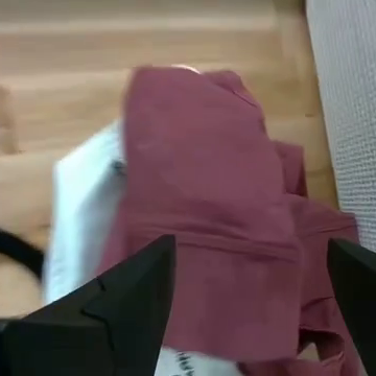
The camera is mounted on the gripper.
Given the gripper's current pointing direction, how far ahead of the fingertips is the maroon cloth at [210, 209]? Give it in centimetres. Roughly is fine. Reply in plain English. The maroon cloth at [210, 209] is 4 centimeters ahead.
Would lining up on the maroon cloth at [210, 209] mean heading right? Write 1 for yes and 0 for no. 0
